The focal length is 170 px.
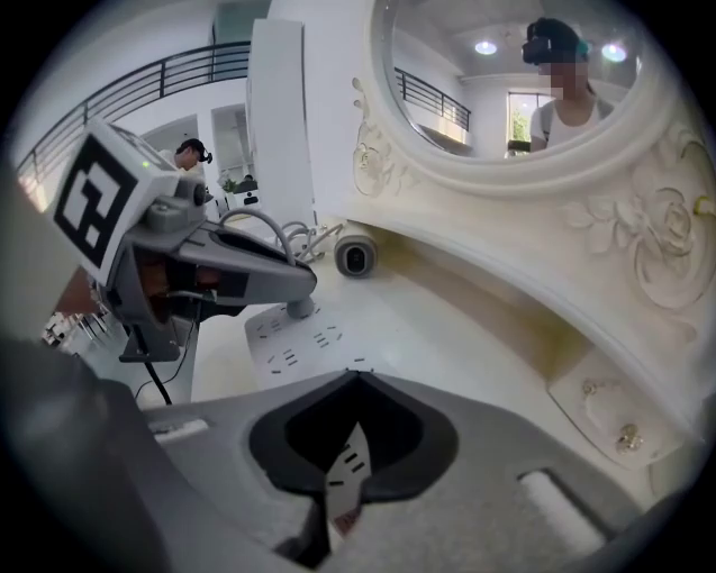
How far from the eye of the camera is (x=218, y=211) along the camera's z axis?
162.3cm

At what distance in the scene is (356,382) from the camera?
98mm

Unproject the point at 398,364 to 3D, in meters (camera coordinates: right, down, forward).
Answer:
(0.037, 0.073, 0.146)

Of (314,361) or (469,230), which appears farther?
(469,230)

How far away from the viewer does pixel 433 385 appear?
4.96 inches

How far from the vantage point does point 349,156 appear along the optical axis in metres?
0.43

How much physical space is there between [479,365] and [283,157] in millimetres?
1024

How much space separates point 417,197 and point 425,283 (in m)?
0.17

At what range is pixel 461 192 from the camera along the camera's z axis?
21.4 centimetres

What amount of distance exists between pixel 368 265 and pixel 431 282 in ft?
0.34

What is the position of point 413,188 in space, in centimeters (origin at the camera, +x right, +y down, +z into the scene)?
(10.6, -19.1, 29.1)

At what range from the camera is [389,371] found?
0.13 m

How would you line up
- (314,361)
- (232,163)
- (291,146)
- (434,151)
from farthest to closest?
1. (232,163)
2. (291,146)
3. (434,151)
4. (314,361)

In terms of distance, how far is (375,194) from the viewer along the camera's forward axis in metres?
0.39

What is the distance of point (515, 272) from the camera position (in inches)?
4.11

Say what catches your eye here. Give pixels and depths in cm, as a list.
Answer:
- power strip (295,337): 14.1 cm

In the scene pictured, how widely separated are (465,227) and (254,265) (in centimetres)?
27.8

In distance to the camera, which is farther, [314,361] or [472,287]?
[472,287]
